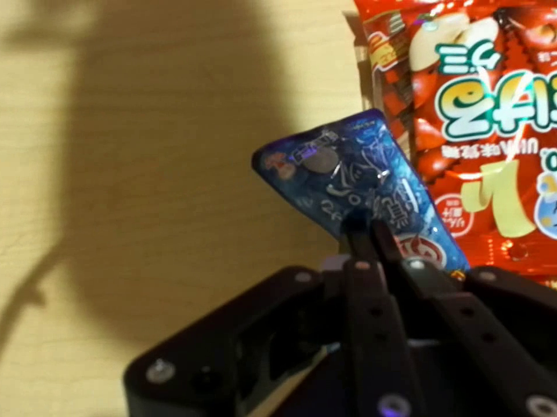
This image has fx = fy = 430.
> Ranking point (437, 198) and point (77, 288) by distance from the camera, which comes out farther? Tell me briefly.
Point (77, 288).
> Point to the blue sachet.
(361, 176)
